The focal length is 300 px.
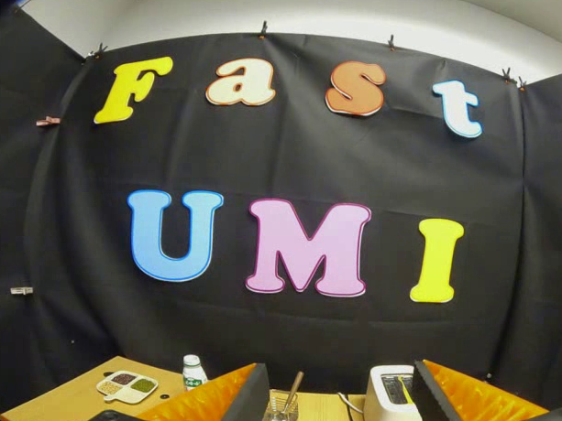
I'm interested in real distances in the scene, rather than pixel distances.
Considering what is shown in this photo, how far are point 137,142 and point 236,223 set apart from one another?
0.535 metres

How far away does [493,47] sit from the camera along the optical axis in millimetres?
1246

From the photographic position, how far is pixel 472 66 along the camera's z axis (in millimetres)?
1170

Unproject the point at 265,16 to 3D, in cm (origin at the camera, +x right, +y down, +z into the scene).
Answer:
(-15.1, -117.8, 126.9)

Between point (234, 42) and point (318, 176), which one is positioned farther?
point (234, 42)

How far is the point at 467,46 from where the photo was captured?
49.33 inches

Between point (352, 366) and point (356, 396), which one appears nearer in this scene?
point (356, 396)

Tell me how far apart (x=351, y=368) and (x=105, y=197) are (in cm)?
111.6

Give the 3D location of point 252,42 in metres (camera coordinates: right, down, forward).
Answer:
(-0.172, -0.870, 1.151)

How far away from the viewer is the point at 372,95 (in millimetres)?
1093

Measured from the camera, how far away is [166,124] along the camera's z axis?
1028 millimetres

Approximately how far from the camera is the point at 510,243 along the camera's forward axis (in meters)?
0.908

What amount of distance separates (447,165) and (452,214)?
0.227 m

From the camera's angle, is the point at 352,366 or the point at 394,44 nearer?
the point at 352,366

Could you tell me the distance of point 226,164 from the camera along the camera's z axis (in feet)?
3.294

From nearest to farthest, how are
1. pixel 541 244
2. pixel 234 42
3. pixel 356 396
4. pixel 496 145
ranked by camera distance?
1. pixel 356 396
2. pixel 541 244
3. pixel 496 145
4. pixel 234 42

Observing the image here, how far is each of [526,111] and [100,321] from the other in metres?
2.167

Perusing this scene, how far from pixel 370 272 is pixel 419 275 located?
0.179m

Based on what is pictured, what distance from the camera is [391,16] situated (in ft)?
4.242

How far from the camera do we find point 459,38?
1268 mm

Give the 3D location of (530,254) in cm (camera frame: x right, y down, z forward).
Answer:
(97.1, 18.1, 84.5)

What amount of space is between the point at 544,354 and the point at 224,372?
1.178 meters

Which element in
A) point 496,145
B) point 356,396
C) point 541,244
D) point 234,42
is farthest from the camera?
point 234,42
